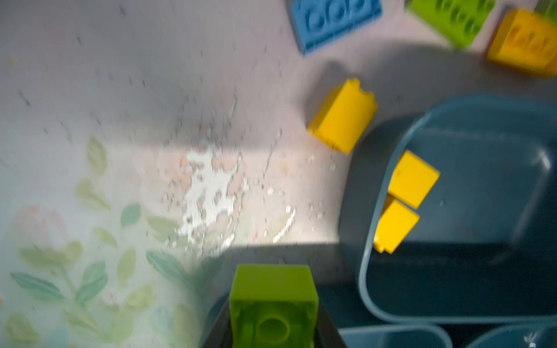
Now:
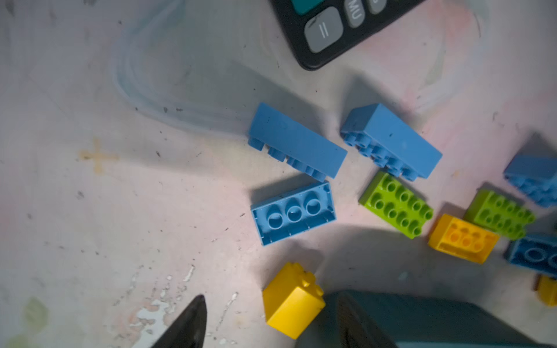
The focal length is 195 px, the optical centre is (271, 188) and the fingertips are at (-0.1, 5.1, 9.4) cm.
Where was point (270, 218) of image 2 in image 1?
[311, 22]
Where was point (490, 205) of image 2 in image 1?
out of view
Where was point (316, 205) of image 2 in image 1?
[360, 2]
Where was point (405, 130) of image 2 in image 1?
out of view
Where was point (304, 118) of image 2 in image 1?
out of view
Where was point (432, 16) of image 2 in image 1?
out of view
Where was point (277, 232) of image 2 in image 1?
[319, 38]
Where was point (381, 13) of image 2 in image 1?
out of view
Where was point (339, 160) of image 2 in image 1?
out of view
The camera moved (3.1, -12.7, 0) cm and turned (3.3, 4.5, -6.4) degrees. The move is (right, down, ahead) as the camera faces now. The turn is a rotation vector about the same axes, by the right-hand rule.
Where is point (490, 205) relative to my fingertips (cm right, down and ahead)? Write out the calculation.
Match in image 1: out of view, so can't triangulate
Depth by eye ~ 18.5 cm
Right of the camera ~ 20.8 cm
Down from the camera ~ 1.4 cm
Offset = (right, down, depth) - fingertips = (20.8, 1.4, 18.5) - (-0.1, 5.1, 9.4) = (20.9, -3.7, 9.1) cm
Between the fingers? no
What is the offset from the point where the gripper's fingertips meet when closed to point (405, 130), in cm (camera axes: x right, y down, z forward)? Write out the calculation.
Match in image 1: out of view, so can't triangulate
Depth by eye ~ 13.3 cm
Right of the camera ~ 9.1 cm
Down from the camera ~ -3.8 cm
Offset = (right, down, depth) - fingertips = (9.1, -3.8, 13.3) - (-0.1, 5.1, 9.4) = (9.2, -8.9, 3.9) cm
Between the fingers? no
